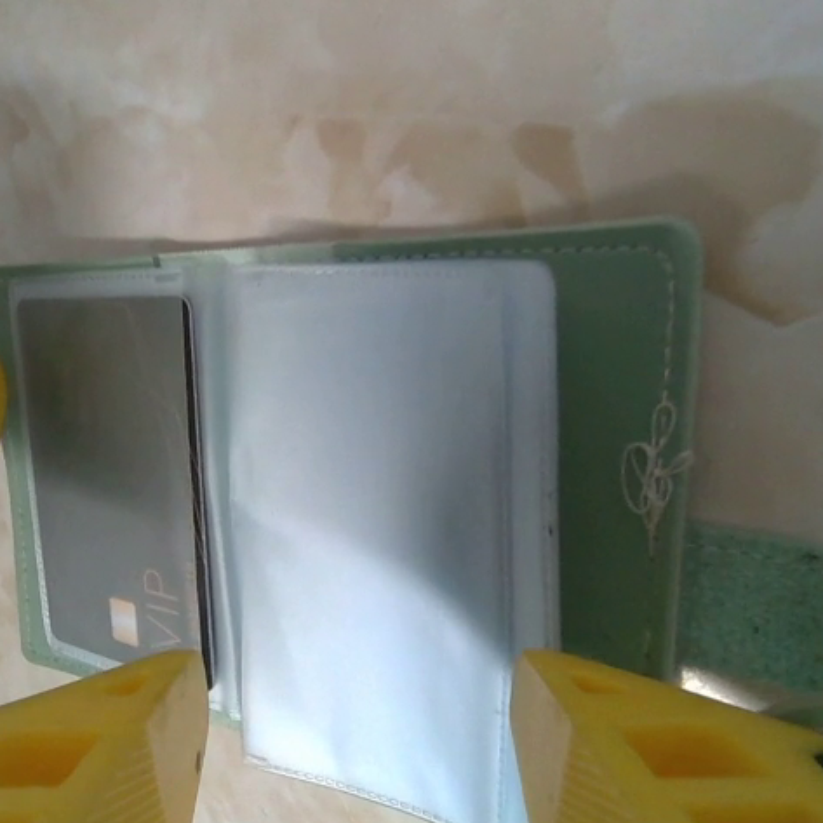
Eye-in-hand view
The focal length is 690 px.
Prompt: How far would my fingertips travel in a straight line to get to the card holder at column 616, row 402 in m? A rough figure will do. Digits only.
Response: 0.05

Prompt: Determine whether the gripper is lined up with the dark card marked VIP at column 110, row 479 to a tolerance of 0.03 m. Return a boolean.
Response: false

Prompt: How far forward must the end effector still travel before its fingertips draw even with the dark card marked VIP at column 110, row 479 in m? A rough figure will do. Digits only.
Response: 0.06

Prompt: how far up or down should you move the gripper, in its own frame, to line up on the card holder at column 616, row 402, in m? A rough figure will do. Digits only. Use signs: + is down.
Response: -0.03

